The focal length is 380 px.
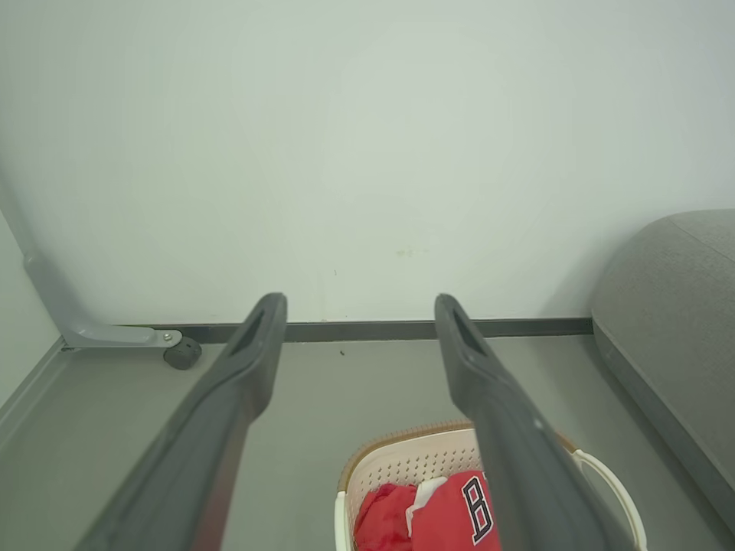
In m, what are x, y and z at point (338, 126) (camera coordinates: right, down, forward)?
(-0.041, -0.220, 0.553)

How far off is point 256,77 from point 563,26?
0.422 metres

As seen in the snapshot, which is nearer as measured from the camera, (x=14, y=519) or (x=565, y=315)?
(x=14, y=519)

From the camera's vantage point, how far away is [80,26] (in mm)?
454

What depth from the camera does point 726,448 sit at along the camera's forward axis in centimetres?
44.8

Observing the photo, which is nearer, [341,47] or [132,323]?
[341,47]

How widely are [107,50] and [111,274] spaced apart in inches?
14.35

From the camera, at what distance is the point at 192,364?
0.695 meters

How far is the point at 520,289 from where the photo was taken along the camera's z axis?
74.6 cm

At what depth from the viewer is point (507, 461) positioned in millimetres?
67

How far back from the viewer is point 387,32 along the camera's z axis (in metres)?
0.493

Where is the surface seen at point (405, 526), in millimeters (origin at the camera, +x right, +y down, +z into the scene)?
(47, 307, 430)

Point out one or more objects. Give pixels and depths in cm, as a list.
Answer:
- clothing (433, 516): 41.9 cm
- basket (402, 467): 46.4 cm

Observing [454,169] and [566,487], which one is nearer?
[566,487]

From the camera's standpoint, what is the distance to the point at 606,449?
1.953ft

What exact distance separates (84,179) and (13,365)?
1.035ft

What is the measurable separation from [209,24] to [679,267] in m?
0.735

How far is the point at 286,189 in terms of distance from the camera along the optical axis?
1.959ft
